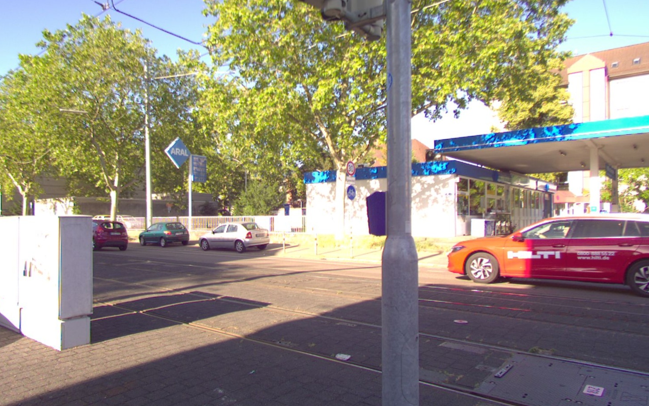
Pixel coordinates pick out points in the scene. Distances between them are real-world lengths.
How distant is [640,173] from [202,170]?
35.6 metres

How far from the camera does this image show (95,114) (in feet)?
97.6

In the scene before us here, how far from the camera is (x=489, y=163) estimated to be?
2936 cm

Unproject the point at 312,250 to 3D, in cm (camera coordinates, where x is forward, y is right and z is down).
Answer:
(2087, -60, 216)

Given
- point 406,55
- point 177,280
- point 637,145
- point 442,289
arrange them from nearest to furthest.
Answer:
point 406,55
point 442,289
point 177,280
point 637,145

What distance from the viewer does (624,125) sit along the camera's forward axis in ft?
63.7

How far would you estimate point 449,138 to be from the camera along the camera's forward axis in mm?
23531

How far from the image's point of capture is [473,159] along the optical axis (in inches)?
1064

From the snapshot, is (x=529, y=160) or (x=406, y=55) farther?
(x=529, y=160)

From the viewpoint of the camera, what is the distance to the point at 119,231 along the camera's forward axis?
19609mm

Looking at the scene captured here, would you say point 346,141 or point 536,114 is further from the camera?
point 536,114

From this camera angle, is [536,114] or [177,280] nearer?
[177,280]

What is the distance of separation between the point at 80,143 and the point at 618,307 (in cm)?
3455

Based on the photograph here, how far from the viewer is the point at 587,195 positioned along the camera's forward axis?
5244 centimetres

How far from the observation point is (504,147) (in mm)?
22270

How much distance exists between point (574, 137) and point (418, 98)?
21188mm

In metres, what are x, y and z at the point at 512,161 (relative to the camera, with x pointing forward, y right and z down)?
(28.07, 11.11, -2.43)

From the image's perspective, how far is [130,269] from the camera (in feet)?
39.7

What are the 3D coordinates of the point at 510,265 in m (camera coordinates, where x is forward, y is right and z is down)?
(9.60, 3.78, 1.26)

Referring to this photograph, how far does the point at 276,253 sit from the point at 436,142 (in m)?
10.1

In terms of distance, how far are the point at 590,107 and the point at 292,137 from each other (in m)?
42.2

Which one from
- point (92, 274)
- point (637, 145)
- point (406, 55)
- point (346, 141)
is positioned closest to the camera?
point (406, 55)

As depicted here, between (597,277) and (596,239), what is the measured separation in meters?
0.68
